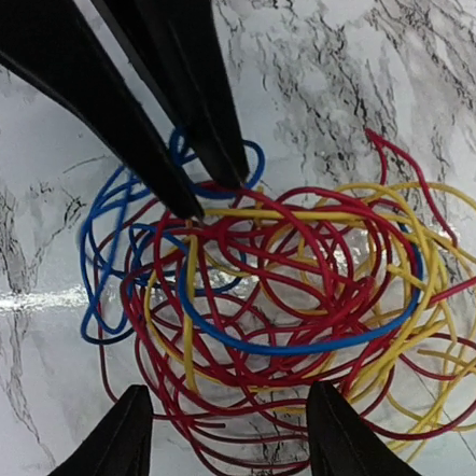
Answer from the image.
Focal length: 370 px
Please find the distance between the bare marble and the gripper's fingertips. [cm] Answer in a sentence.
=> It's 16.3 centimeters.
